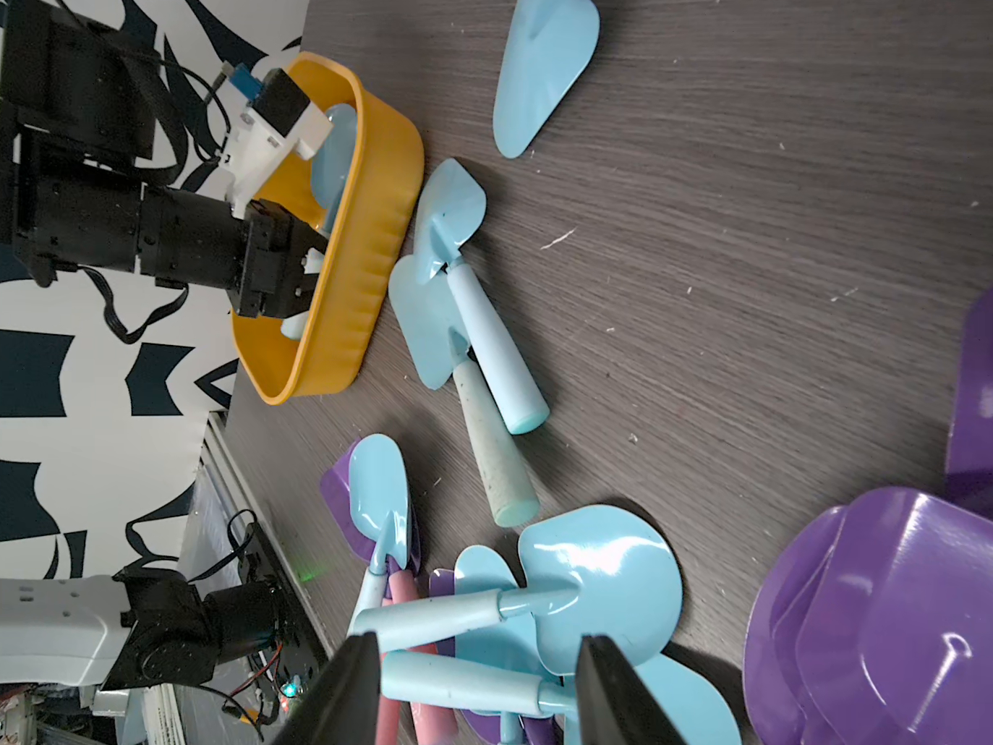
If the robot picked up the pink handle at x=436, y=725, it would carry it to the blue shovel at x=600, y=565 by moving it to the right in the frame.
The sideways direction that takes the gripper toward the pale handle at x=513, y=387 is right.
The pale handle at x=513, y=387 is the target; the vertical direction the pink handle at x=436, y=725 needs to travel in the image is up.
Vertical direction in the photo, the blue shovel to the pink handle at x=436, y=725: down.
